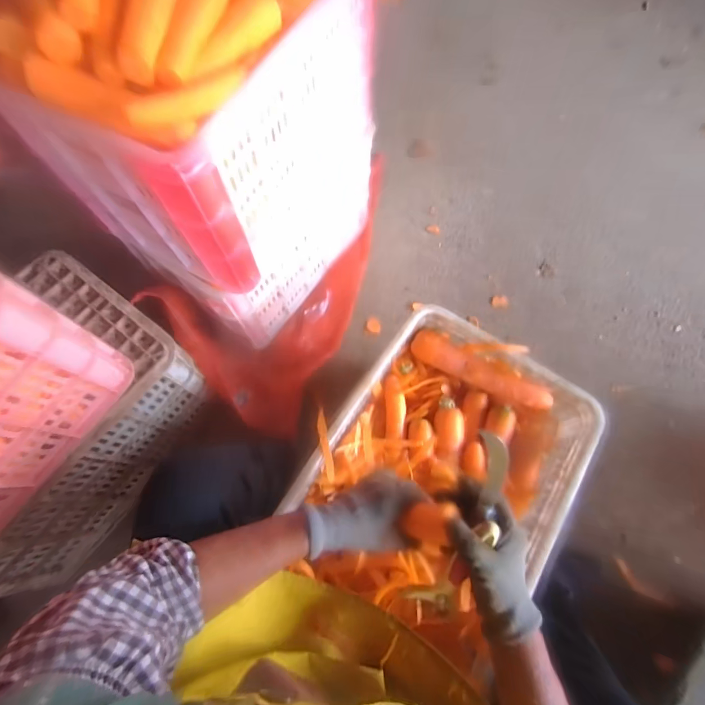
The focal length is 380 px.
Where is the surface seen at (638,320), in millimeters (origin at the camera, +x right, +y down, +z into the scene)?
(752, -85, 994)

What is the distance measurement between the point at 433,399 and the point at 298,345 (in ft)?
1.187

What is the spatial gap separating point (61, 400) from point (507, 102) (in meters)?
1.368

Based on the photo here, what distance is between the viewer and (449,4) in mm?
1799

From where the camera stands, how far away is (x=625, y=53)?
1167 mm

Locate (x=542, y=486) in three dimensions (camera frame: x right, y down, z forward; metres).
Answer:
(0.307, 0.217, 0.611)

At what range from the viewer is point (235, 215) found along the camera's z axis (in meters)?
0.502

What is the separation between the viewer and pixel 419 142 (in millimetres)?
1079

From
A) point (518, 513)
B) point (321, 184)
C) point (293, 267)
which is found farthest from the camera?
point (293, 267)

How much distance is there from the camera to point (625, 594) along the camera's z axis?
0.743 m

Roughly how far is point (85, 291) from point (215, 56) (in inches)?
17.06

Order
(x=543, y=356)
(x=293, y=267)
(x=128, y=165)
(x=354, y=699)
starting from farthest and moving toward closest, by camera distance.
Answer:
(x=543, y=356)
(x=293, y=267)
(x=128, y=165)
(x=354, y=699)

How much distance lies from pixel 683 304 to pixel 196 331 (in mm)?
1134

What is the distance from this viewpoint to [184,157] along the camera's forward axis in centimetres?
38.9

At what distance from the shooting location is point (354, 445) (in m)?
0.650

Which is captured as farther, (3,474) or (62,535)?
(62,535)

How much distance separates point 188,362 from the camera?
27.01 inches

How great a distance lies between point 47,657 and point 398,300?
2.833 feet

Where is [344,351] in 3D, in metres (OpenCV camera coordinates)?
(-0.020, -0.002, 0.903)

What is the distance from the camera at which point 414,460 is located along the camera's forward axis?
0.635 m

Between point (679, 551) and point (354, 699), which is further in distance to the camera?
point (679, 551)

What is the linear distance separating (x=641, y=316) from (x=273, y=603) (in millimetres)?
1085

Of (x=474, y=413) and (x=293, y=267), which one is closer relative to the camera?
(x=474, y=413)
